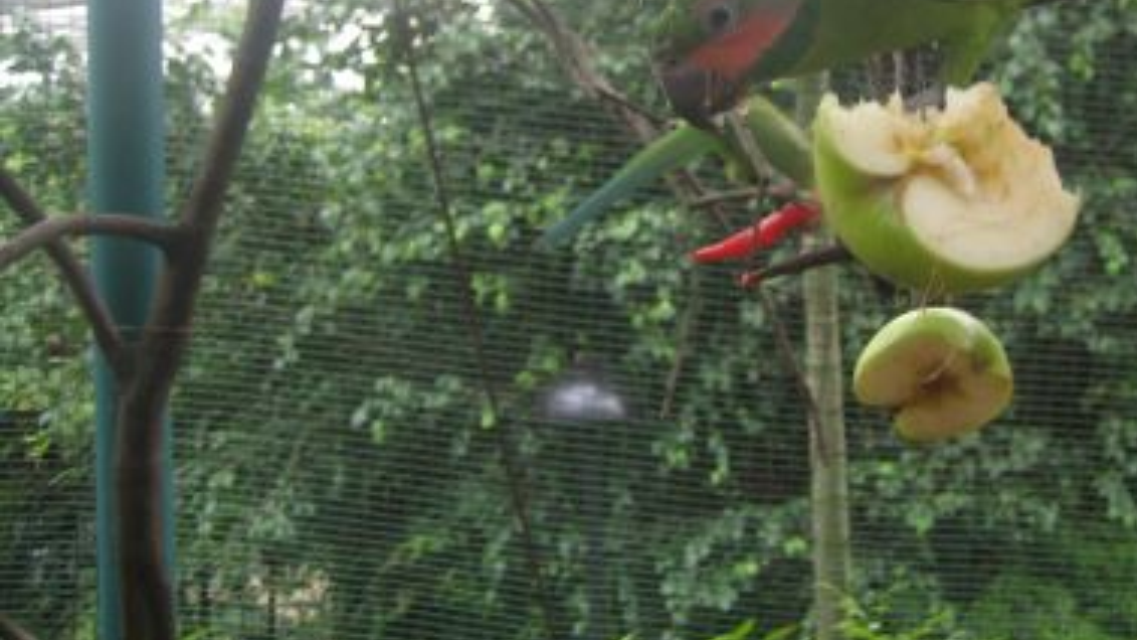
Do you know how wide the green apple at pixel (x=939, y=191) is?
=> 72 millimeters
